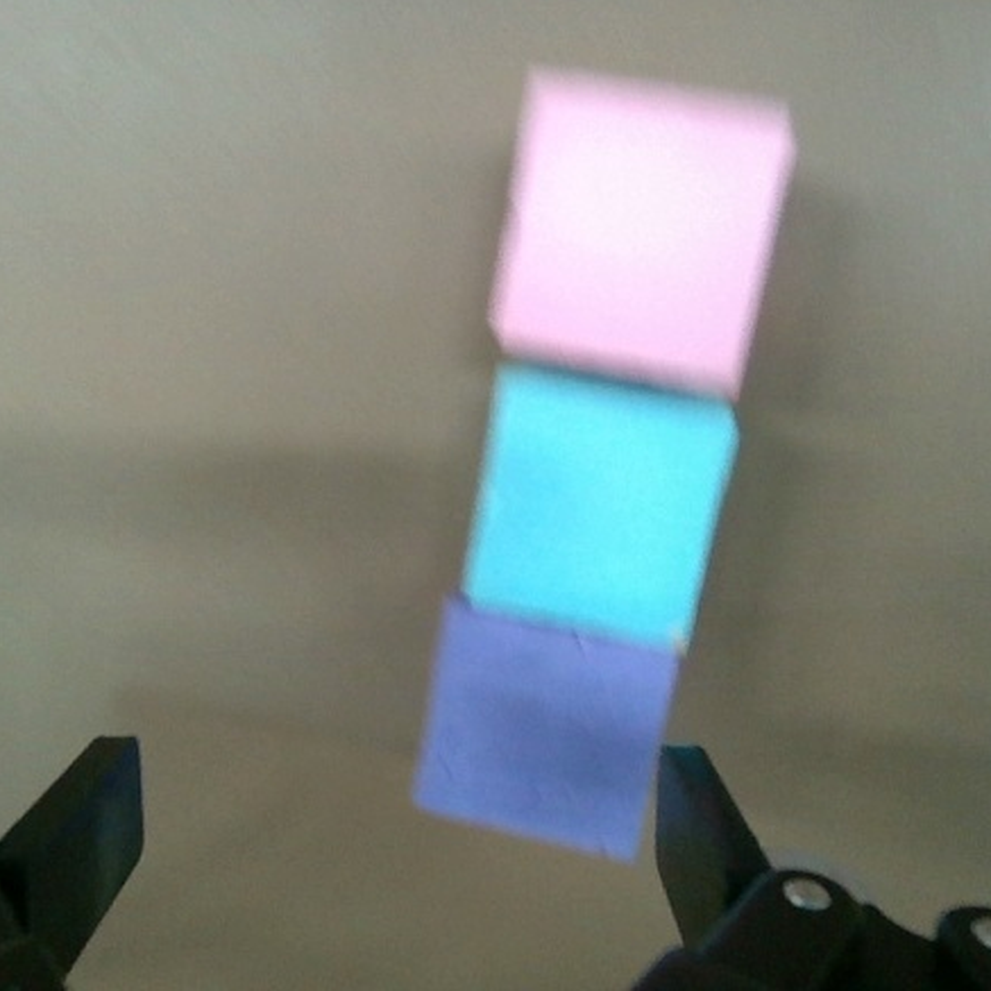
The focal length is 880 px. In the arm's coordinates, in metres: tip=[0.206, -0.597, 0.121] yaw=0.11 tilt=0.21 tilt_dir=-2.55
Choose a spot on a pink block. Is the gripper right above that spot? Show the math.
Pink block: at (647, 191)
Where the gripper would land: (468, 639)
Gap right in the image ≈ 0.044 m
Gap up in the image ≈ 0.112 m
Image right, in the arm's axes = (cos(yaw), sin(yaw)) = (cos(0.11), sin(0.11)) = (0.994, 0.110)
Image up, in the arm's axes = (-sin(yaw), cos(yaw)) = (-0.110, 0.994)
Move = gap right · image right + gap up · image up = 0.044 · (0.994, 0.110) + 0.112 · (-0.110, 0.994) = (0.031, 0.116) m
New position = tip + move = (0.206, -0.597) + (0.031, 0.116) = (0.237, -0.481) m
Distance to move = √(0.031² + 0.116²) = 0.120 m
Lined up (within 0.02 m)? 0.120 ≥ 0.02, so no
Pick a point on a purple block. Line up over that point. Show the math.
Purple block: at (547, 717)
Where the gripper would land: (468, 639)
Gap right in the image ≈ 0.021 m
Gap up in the image ≈ -0.020 m
Image right, in the arm's axes = (cos(yaw), sin(yaw)) = (cos(0.11), sin(0.11)) = (0.994, 0.110)
Image up, in the arm's axes = (-sin(yaw), cos(yaw)) = (-0.110, 0.994)
Move = gap right · image right + gap up · image up = 0.021 · (0.994, 0.110) + (-0.020) · (-0.110, 0.994) = (0.023, -0.018) m
New position = tip + move = (0.206, -0.597) + (0.023, -0.018) = (0.229, -0.615) m
Distance to move = √(0.023² + (-0.018)²) = 0.029 m
Already lined up (within 0.02 m)? 0.029 ≥ 0.02, so no
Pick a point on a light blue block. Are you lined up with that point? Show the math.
Light blue block: at (602, 486)
Where the gripper would land: (468, 639)
Gap right in the image ≈ 0.034 m
Gap up in the image ≈ 0.043 m
Image right, in the arm's axes = (cos(yaw), sin(yaw)) = (cos(0.11), sin(0.11)) = (0.994, 0.110)
Image up, in the arm's axes = (-sin(yaw), cos(yaw)) = (-0.110, 0.994)
Move = gap right · image right + gap up · image up = 0.034 · (0.994, 0.110) + 0.043 · (-0.110, 0.994) = (0.029, 0.046) m
New position = tip + move = (0.206, -0.597) + (0.029, 0.046) = (0.235, -0.551) m
Distance to move = √(0.029² + 0.046²) = 0.054 m
Lined up (within 0.02 m)? 0.054 ≥ 0.02, so no
